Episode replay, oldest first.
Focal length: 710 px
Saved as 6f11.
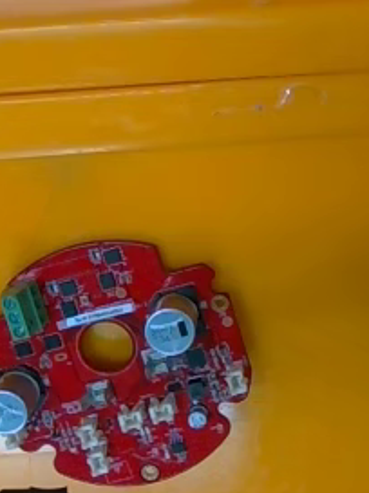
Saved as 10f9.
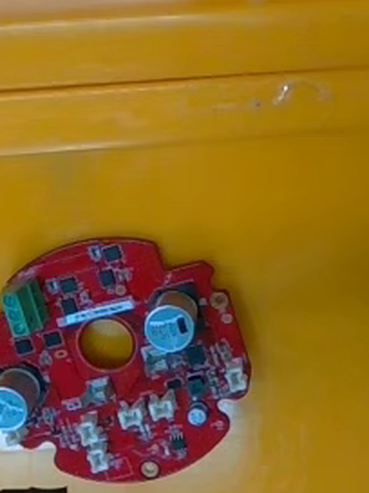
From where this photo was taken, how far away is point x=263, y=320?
Relative to the camera, point x=263, y=320 sits at a depth of 0.254 meters.

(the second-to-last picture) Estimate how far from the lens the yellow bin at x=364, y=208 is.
As far as I can tell, the yellow bin at x=364, y=208 is 0.232 meters from the camera.

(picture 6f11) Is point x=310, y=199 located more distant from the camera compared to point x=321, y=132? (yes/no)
Yes.

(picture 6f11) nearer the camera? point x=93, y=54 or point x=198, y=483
Out of point x=93, y=54 and point x=198, y=483, closest to the camera is point x=93, y=54.

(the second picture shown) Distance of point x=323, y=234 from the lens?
The range from the camera to point x=323, y=234 is 0.238 meters.

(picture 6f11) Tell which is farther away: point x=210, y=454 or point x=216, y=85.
Measured from the camera, the farther of point x=210, y=454 and point x=216, y=85 is point x=210, y=454.

